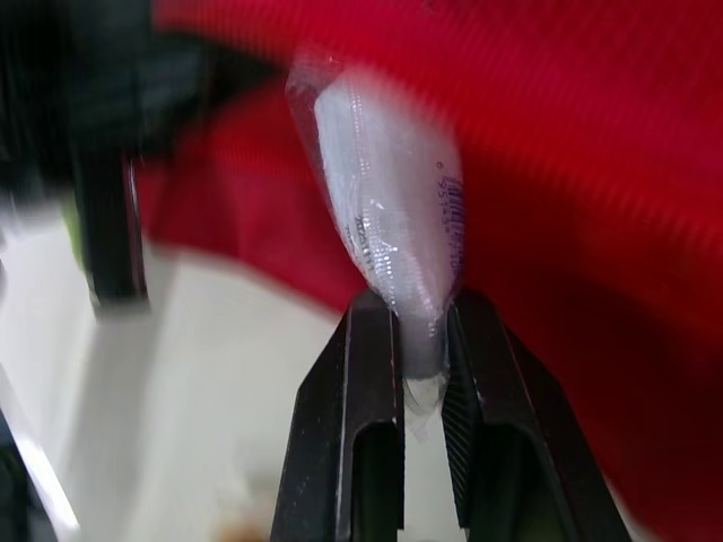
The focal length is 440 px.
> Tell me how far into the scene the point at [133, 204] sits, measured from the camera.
12.2 centimetres
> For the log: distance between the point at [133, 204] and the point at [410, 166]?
8.6 centimetres
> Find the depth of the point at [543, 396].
6.3 centimetres
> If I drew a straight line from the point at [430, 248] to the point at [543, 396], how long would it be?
2.9 centimetres
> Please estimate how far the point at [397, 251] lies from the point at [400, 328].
1.3 centimetres
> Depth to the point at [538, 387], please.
6.4 centimetres
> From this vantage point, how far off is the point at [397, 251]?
7.5 centimetres
